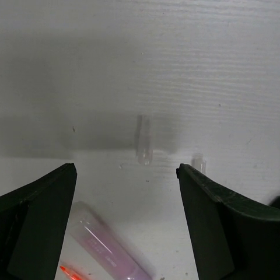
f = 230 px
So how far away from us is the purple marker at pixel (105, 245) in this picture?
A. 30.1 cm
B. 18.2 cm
B. 18.2 cm
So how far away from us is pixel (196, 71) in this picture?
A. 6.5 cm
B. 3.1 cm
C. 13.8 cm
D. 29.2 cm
C. 13.8 cm
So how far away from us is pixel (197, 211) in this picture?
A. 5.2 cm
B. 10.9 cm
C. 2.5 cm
B. 10.9 cm
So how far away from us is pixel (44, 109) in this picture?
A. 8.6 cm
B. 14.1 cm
B. 14.1 cm
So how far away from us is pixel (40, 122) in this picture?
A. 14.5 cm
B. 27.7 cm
A. 14.5 cm
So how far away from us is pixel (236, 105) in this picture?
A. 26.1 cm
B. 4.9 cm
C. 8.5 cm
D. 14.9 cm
D. 14.9 cm
